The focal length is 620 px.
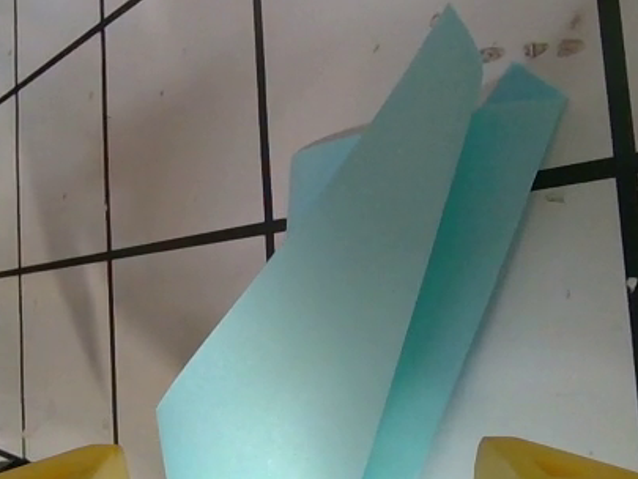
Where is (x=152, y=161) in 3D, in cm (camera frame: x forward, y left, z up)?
(23.2, 6.3, 2.9)

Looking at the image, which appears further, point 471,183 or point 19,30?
point 19,30

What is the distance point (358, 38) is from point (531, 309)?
0.082m

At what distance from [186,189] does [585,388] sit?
14.3 cm

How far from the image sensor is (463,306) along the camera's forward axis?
0.138 meters

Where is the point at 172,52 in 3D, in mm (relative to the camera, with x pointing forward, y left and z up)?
(225, 54, 68)

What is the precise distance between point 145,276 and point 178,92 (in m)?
0.070

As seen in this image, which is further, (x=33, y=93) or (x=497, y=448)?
(x=33, y=93)

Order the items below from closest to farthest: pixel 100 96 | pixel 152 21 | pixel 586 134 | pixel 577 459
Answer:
pixel 577 459 → pixel 586 134 → pixel 152 21 → pixel 100 96

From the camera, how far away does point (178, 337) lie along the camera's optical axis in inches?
8.60

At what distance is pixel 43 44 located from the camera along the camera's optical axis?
307mm

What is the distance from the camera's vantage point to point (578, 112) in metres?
0.125

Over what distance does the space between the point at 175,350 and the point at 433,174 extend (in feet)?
0.427

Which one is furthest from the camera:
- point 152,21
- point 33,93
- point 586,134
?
point 33,93

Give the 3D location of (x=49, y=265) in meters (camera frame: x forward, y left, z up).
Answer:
(0.296, 0.131, -0.013)

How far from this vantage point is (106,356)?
0.836 feet

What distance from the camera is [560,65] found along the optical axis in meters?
0.128

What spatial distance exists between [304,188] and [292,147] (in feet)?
0.046

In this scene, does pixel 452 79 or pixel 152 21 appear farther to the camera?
pixel 152 21

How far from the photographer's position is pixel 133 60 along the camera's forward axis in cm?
24.4

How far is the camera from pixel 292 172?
180 mm

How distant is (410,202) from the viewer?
0.414 ft
